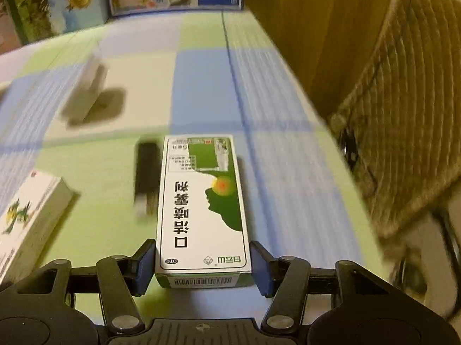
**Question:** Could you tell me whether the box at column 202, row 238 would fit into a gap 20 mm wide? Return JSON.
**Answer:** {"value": false}

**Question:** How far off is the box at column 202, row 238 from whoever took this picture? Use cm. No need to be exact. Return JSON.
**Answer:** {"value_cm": 14}

